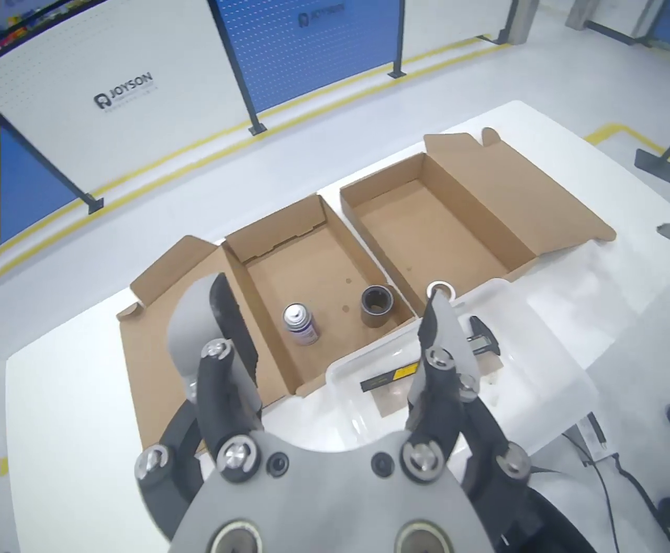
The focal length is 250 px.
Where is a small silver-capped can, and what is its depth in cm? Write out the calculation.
Pixel: (299, 321)
Edges: (287, 328), (313, 319)
Size in pixels = sqrt((313 - 287)^2 + (328 - 319)^2) = 28 px
Physical size: about 4.0 cm
Distance from the camera = focal length * physical size / size in pixels = 250 * 4.0 / 28 = 35.7 cm
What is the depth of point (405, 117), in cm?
193.8
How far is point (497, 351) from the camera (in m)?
0.398
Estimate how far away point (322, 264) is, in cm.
51.0
